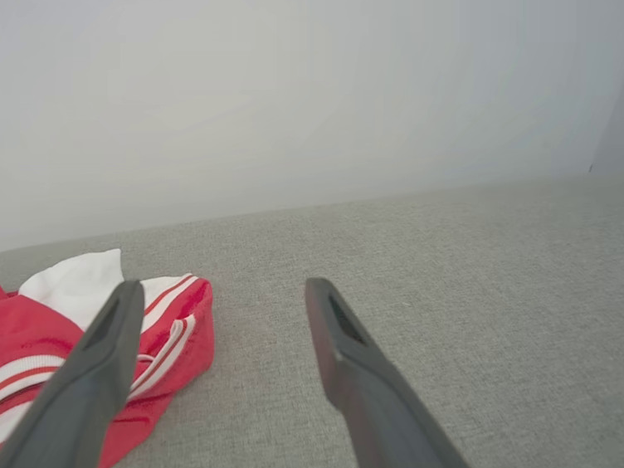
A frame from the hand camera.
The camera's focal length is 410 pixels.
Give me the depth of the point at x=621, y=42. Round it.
around 0.66 metres
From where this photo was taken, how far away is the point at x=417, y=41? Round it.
around 0.56 metres
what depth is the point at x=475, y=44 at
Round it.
around 0.59 metres
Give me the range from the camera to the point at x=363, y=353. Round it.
around 0.08 metres
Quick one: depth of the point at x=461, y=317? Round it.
around 0.28 metres
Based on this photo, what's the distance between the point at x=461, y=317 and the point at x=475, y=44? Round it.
around 0.45 metres
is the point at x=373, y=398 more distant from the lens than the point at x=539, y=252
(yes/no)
no
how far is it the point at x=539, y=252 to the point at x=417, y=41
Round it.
around 0.35 metres
